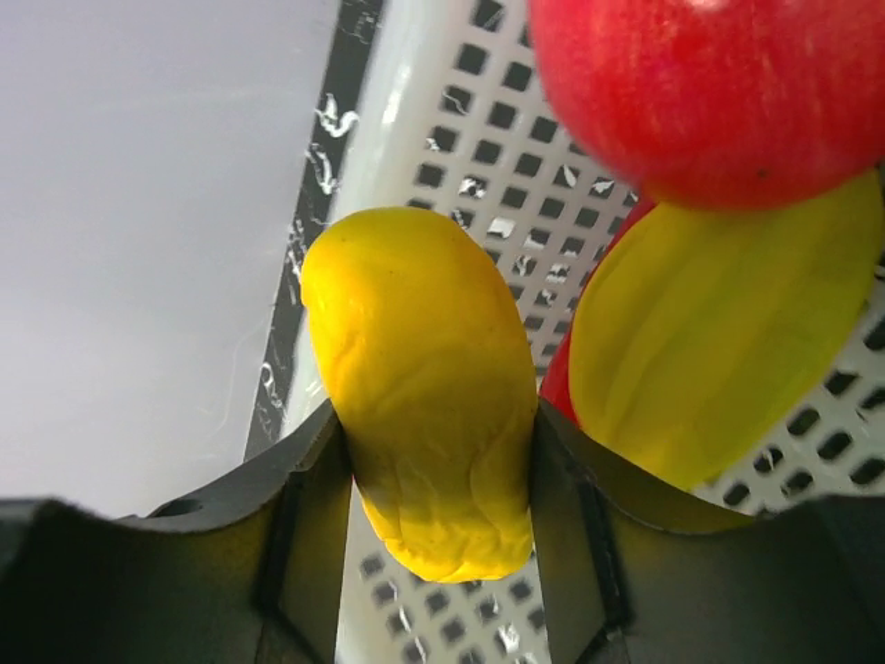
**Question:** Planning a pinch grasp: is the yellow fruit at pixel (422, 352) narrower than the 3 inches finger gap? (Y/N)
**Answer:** Y

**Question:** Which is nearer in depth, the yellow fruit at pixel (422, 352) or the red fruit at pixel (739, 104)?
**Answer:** the red fruit

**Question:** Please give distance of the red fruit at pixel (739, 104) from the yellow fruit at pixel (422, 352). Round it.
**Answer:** approx. 3 inches

